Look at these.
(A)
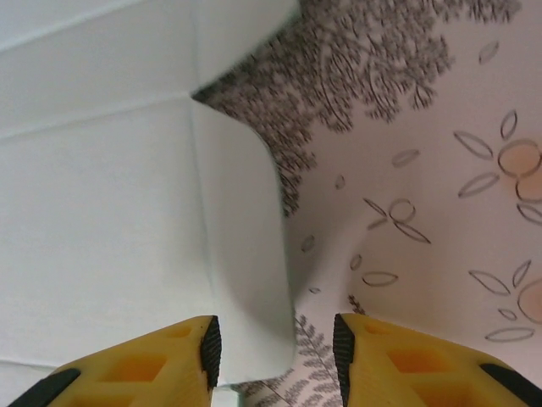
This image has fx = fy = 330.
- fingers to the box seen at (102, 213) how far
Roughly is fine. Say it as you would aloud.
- nine centimetres
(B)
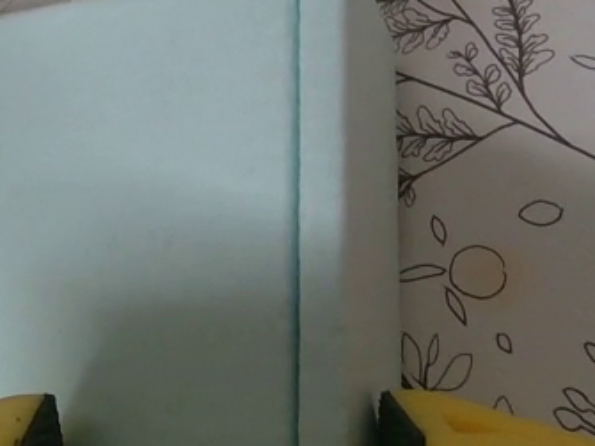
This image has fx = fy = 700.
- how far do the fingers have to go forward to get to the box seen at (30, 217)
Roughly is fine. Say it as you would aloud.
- two centimetres
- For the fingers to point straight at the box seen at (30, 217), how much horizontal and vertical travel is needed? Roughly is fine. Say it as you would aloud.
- three centimetres to the left, then two centimetres up
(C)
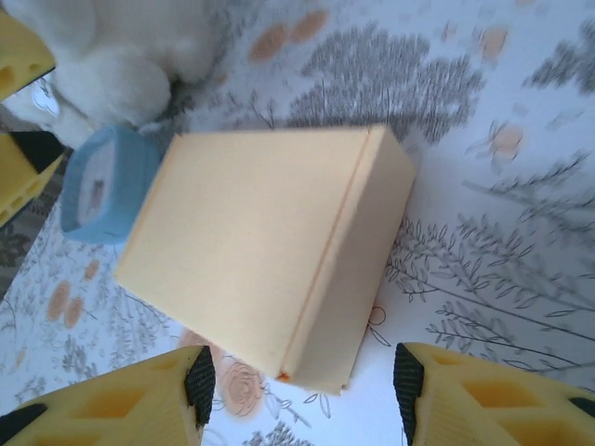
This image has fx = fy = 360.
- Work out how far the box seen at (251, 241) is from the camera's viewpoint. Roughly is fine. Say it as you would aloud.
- sixteen centimetres
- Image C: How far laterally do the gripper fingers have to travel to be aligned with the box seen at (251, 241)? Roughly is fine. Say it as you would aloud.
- two centimetres to the left
